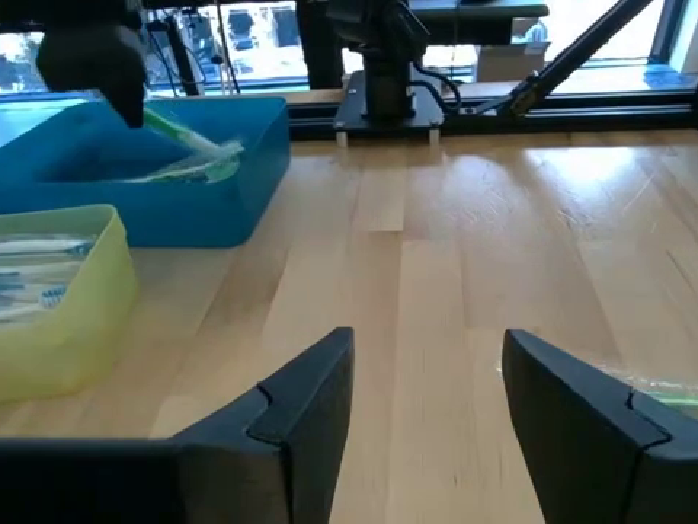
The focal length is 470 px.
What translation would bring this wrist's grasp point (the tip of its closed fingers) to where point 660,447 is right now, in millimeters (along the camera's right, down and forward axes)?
(20, 3, -54)

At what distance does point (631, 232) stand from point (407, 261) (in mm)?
189

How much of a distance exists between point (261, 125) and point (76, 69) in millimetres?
232

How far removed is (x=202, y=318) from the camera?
352 millimetres

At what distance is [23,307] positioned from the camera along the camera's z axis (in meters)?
0.31

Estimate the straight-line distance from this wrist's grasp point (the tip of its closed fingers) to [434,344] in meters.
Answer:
0.20

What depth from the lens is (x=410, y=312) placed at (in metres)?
0.33

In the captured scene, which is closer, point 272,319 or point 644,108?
point 272,319

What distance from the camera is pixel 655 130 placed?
51.4 centimetres

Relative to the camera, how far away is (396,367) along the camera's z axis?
295mm

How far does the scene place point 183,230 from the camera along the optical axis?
1.343ft

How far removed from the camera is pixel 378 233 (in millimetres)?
412

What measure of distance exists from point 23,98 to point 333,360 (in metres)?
4.16

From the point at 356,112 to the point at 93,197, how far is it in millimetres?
305

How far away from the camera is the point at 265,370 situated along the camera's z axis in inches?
12.05

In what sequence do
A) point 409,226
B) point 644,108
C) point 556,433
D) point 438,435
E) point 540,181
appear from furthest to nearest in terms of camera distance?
point 644,108 > point 540,181 > point 409,226 > point 438,435 > point 556,433

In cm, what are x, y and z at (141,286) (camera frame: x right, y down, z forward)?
(-16.6, 1.9, 39.0)

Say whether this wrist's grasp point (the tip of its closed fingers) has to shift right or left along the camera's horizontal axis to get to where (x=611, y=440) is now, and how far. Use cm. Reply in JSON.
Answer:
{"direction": "right", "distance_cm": 1.8}

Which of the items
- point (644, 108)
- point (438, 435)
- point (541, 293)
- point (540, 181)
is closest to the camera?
point (438, 435)

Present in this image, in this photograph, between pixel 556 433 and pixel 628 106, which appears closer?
pixel 556 433

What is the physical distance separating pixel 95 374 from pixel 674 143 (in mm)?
580

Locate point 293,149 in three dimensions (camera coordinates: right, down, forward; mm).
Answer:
(-65, -134, 568)

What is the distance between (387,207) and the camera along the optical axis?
445 mm

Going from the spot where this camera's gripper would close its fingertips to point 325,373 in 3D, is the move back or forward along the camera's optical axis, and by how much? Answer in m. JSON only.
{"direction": "back", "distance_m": 0.028}

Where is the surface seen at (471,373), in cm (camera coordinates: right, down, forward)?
(7.6, 6.9, 28.4)

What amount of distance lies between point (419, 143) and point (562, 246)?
0.24 meters

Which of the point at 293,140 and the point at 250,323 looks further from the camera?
the point at 293,140
